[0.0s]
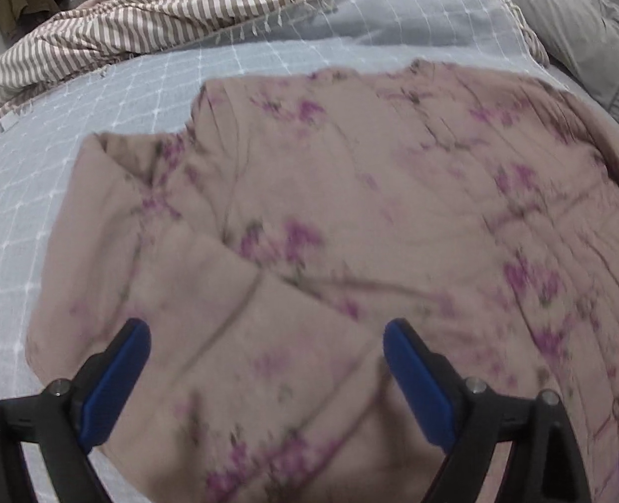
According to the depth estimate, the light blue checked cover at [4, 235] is 23.8 centimetres from the camera.
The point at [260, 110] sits 24.9 centimetres from the camera.
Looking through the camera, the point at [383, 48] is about 50.3 centimetres away.
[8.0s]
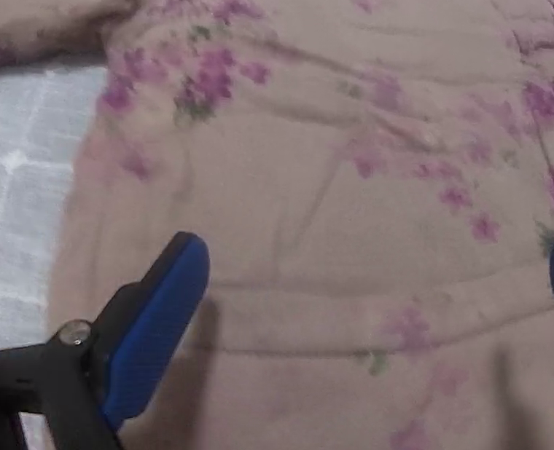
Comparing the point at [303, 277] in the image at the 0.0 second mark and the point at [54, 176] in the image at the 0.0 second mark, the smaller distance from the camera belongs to the point at [303, 277] in the image at the 0.0 second mark.
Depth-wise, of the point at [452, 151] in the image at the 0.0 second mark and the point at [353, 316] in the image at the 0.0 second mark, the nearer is the point at [353, 316] in the image at the 0.0 second mark.
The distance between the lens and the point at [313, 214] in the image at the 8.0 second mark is 15.7 centimetres.
